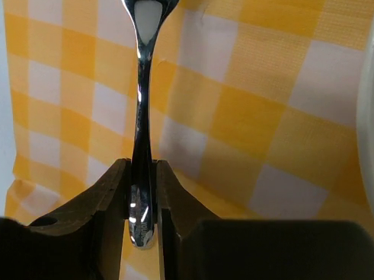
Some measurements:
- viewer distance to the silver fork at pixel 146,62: 0.124 meters
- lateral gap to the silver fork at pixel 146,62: Right 0.003 meters
